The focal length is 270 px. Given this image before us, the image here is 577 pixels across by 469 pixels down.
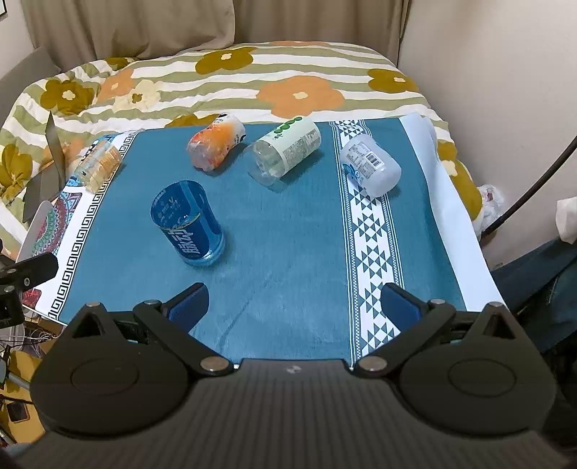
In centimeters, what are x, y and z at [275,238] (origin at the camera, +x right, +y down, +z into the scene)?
(-2.1, 1.7, 33.6)

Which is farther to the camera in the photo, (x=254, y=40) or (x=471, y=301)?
(x=254, y=40)

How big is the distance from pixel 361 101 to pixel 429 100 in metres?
0.460

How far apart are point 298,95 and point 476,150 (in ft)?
2.156

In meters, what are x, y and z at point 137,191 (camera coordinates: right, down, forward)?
(-0.250, -0.053, 0.382)

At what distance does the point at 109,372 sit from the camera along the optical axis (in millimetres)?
45

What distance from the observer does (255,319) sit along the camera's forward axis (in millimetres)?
280

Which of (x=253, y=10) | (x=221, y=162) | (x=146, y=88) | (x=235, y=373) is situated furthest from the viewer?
(x=253, y=10)

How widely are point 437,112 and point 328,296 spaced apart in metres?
1.050

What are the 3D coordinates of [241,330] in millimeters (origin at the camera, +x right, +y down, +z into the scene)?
(-55, 115, 273)

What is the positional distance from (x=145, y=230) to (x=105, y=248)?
74mm

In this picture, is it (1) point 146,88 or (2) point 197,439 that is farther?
(1) point 146,88

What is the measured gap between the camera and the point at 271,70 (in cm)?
92.8

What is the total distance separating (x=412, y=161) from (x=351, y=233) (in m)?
0.187

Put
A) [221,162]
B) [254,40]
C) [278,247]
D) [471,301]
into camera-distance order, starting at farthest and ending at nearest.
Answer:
[254,40]
[221,162]
[278,247]
[471,301]

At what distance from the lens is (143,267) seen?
0.311 metres

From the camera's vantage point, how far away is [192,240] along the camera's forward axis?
0.271m

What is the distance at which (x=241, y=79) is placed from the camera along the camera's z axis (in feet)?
2.962

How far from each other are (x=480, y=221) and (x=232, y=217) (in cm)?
58.5

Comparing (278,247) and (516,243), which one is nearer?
(278,247)

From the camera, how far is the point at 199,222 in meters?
0.263

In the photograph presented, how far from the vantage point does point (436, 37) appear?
0.814m

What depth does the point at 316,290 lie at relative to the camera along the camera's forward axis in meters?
0.299
